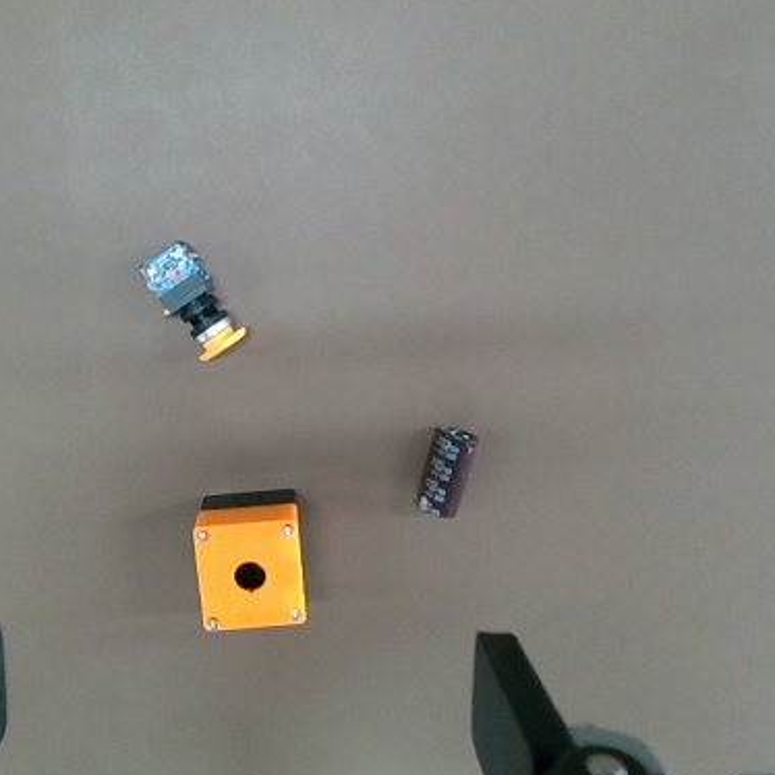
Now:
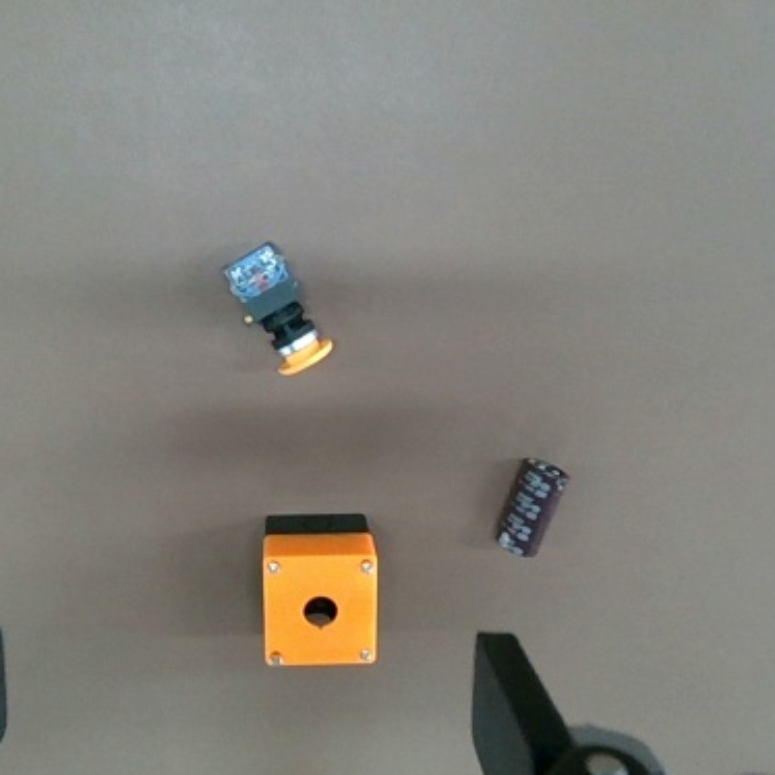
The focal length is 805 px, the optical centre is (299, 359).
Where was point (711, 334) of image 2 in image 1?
[598, 299]
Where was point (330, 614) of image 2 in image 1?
[259, 578]
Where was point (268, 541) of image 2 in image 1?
[200, 516]
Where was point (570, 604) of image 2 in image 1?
[495, 562]
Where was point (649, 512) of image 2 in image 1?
[560, 470]
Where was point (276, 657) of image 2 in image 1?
[213, 623]
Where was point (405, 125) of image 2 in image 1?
[294, 128]
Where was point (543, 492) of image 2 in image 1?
[454, 454]
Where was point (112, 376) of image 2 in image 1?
[51, 374]
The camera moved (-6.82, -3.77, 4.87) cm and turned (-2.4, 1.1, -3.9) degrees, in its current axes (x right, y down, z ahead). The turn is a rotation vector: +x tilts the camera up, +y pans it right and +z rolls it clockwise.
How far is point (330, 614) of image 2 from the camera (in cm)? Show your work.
Match in image 1: (259, 578)
Lens distortion: small
Corrected for the turn = (259, 578) rotated by (2.4, -1.1, 3.9) degrees = (230, 539)
Parallax in x = 230 − 330 = -100 px
Pixels from centre = 230 − 299 = -69 px
Depth = (focal length × move right − pixels from centre × move ahead) / parallax = (805 × (-6.82) − (-69) × 4.87) / (-100) = (-5490.1 − (-336.03)) / (-100) = -5154.07 / (-100) = 51.5 cm
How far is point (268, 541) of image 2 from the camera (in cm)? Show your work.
Match in image 1: (200, 516)
Lens distortion: small
Corrected for the turn = (200, 516) rotated by (2.4, -1.1, 3.9) degrees = (176, 474)
Parallax in x = 176 − 268 = -92 px
Pixels from centre = 176 − 299 = -123 px
Depth = (focal length × move right − pixels from centre × move ahead) / parallax = (805 × (-6.82) − (-123) × 4.87) / (-92) = (-5490.1 − (-599.01)) / (-92) = -4891.09 / (-92) = 53.2 cm
